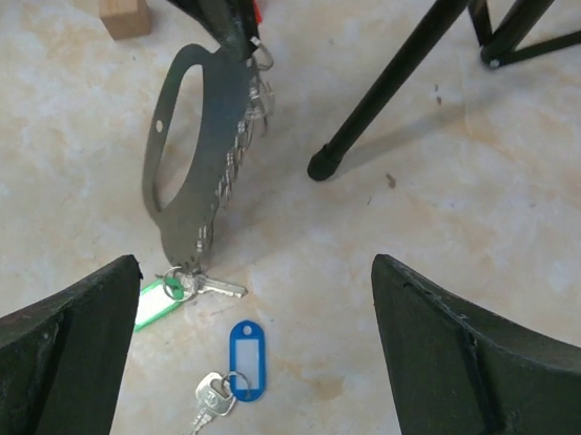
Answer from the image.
Does the right side of the frame lie nearer to the green-tagged key at pixel (x=154, y=302) than the left side does?
Answer:
no
Facing the same way as the lens, would the green-tagged key at pixel (x=154, y=302) be off to your right or left?
Answer:
left
If rows were numbered upward starting from the bottom edge, which of the wooden cube at pixel (x=124, y=11) or the green-tagged key at pixel (x=154, y=302) would be in a lower-numbered row?
Answer:
the green-tagged key
Does the wooden cube at pixel (x=124, y=11) lie within pixel columns 0 to width / 2?
Answer:
yes
